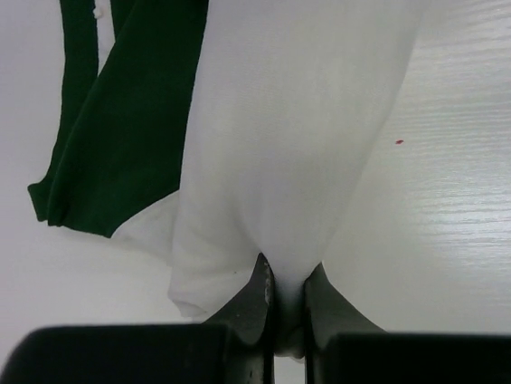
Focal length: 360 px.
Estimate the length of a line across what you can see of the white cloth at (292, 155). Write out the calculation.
True size ≈ 9.0 cm
Edge pixels: (187, 136), (362, 168)
Size in pixels = sqrt((362 - 187)^2 + (168 - 136)^2) = 178 px
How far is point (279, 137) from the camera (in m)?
0.150
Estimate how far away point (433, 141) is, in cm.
18.6
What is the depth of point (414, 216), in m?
0.196
